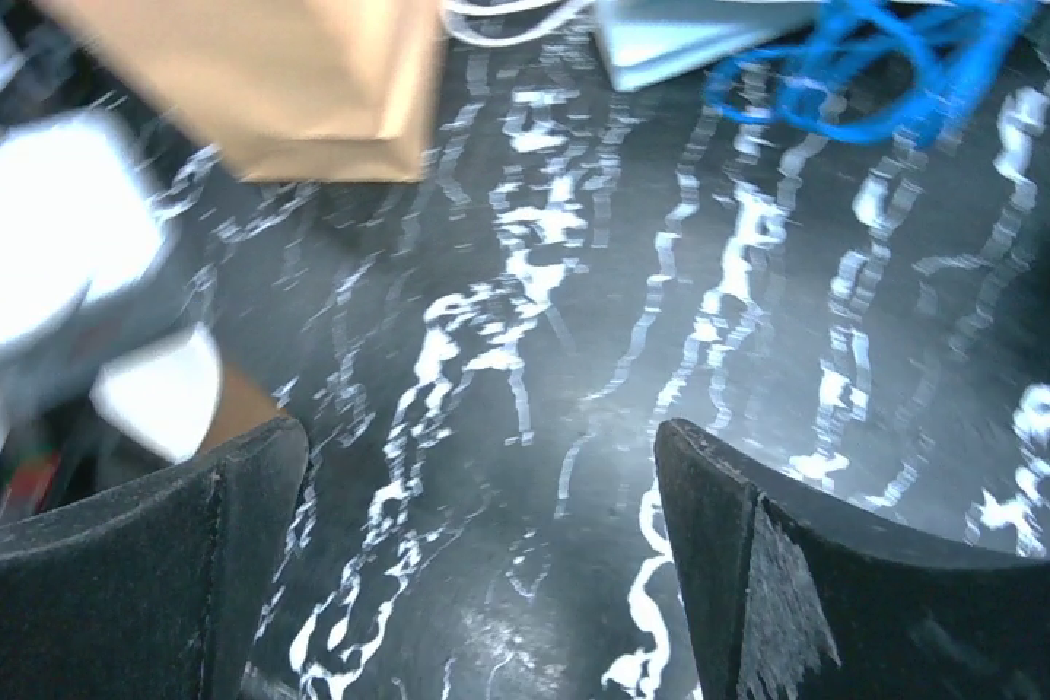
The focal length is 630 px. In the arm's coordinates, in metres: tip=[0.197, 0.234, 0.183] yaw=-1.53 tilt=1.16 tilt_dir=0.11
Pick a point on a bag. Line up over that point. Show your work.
Bag: at (295, 80)
Where the gripper would land: (547, 488)
Offset right in the picture ≈ -0.096 m
Offset up in the picture ≈ 0.170 m
Picture right, in the arm's axes = (cos(yaw), sin(yaw)) = (cos(-1.53), sin(-1.53)) = (0.041, -0.999)
Picture up, in the arm's axes = (-sin(yaw), cos(yaw)) = (0.999, 0.041)
Move = offset right × picture right + offset up × picture up = -0.096 × (0.041, -0.999) + 0.170 × (0.999, 0.041) = (0.166, 0.103) m
Target = tip + move = (0.197, 0.234) + (0.166, 0.103) = (0.363, 0.337) m
Length of the move = √(0.166² + 0.103²) = 0.195 m
Lined up already (within 0.02 m)? 0.195 ≥ 0.02, so no
